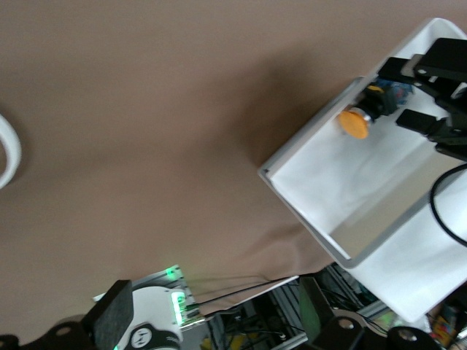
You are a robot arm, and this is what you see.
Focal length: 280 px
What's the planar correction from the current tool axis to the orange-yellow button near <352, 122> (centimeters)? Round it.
right by 17; up by 12
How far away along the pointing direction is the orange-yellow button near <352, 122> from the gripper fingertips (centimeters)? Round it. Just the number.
24
